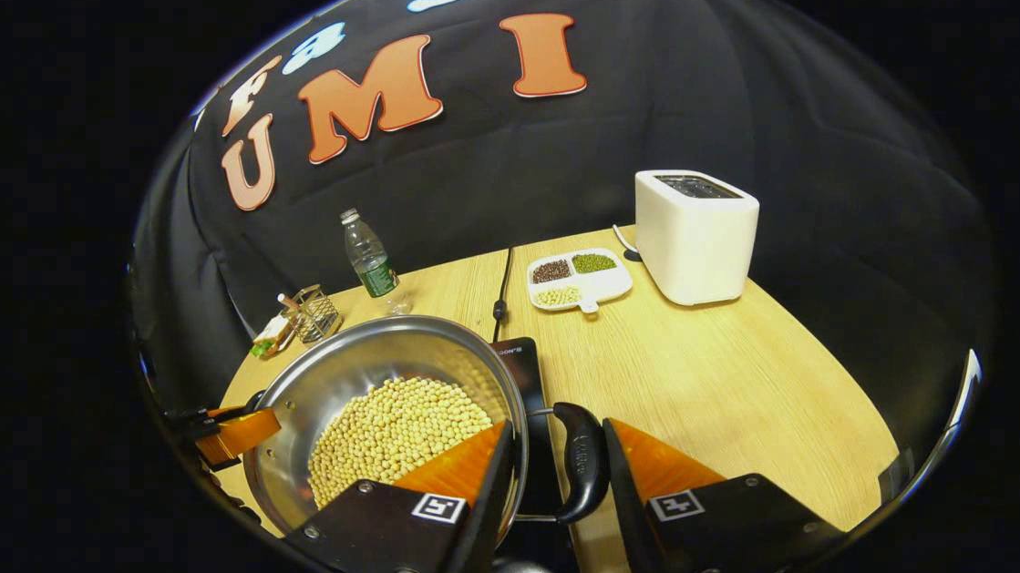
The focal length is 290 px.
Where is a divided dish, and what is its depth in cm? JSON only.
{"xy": [577, 282], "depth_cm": 43.5}
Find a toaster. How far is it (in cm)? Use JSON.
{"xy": [693, 232], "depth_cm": 28.3}
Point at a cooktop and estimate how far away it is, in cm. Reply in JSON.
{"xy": [520, 360], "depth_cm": 28.0}
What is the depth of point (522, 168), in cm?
57.9
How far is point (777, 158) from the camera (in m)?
0.499
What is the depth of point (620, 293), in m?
0.395
